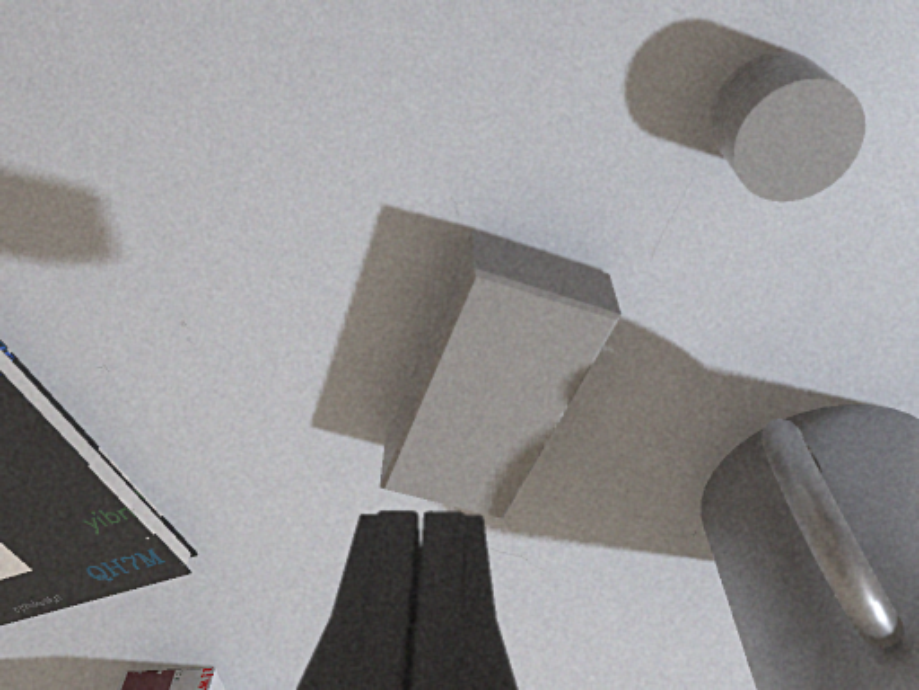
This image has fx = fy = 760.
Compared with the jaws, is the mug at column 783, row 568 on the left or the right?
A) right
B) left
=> A) right
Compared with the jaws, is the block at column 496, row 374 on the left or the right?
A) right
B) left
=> A) right
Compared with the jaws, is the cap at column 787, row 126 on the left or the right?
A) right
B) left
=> A) right
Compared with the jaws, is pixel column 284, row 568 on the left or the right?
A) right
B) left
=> B) left
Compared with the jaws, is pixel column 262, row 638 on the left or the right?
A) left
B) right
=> A) left
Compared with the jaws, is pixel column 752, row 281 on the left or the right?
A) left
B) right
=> B) right
